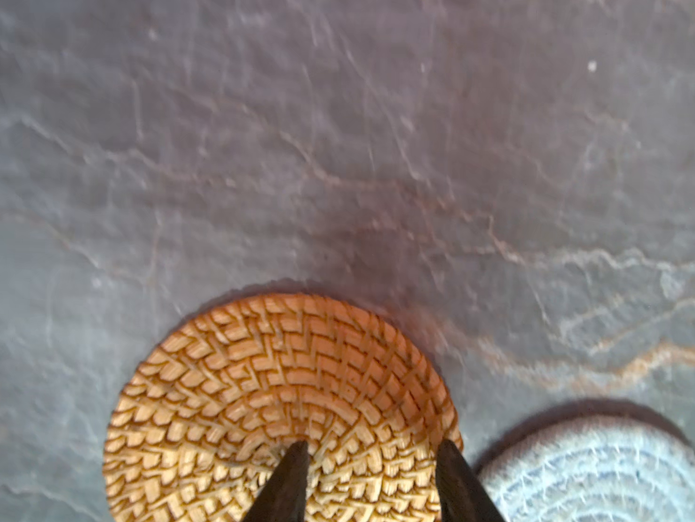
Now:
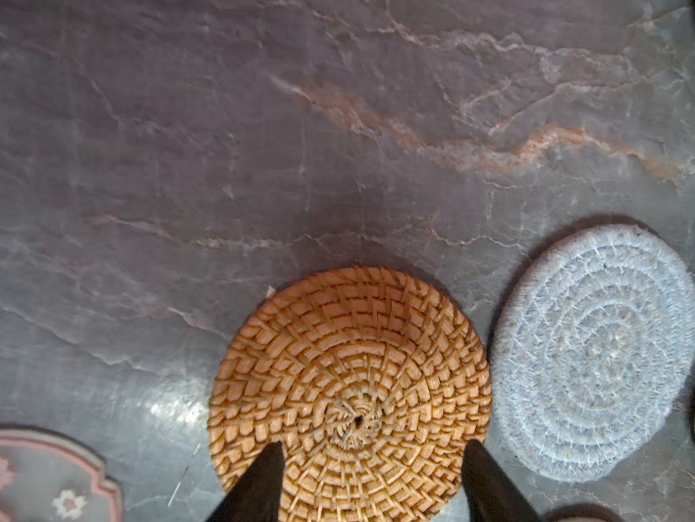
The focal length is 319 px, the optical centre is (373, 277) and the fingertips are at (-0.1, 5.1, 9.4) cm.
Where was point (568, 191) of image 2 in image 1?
[675, 411]
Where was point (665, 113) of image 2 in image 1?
out of view
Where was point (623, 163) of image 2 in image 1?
out of view
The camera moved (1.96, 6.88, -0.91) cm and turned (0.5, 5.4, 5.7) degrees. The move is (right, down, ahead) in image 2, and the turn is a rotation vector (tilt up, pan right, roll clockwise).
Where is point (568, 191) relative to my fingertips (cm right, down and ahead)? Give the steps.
In image 1: (675, 411)
Lens distortion: small
Without the rotation = (675, 411) rotated by (-0.5, -5.4, -5.7) degrees = (634, 376)
Parallax in y = 376 − 191 = 185 px
Pixels from centre = 376 − 277 = 99 px
Depth = (focal length × move down − pixels from centre × move ahead) ÷ parallax = (319 × 6.88 − 99 × (-0.91)) ÷ 185 = (2194.72 − (-90.09)) ÷ 185 = 2284.81 ÷ 185 = 12.4 cm
Right of the camera ≈ 7.7 cm
Down from the camera ≈ -3.1 cm
Offset = (right, down, depth) − fingertips = (7.7, -3.1, 12.4) − (-0.1, 5.1, 9.4) = (7.8, -8.2, 3.0) cm
Between the fingers? no
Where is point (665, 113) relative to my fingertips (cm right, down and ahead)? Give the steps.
In image 1: out of view, so can't triangulate
Estimated depth ≈ 13.5 cm
Right of the camera ≈ 12.4 cm
Down from the camera ≈ -6.5 cm
Offset = (right, down, depth) − fingertips = (12.4, -6.5, 13.5) − (-0.1, 5.1, 9.4) = (12.5, -11.6, 4.1) cm
Between the fingers? no
